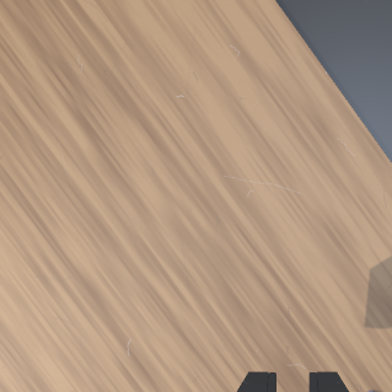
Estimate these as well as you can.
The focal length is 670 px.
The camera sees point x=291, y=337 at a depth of 17.5 cm.
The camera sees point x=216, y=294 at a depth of 17.9 cm.
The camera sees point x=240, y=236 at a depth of 17.5 cm.
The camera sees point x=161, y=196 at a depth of 17.9 cm.
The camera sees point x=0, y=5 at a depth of 18.4 cm.
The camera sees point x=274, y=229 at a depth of 17.2 cm.
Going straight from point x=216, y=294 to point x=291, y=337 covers 2.3 cm.
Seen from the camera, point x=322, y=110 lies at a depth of 16.4 cm.
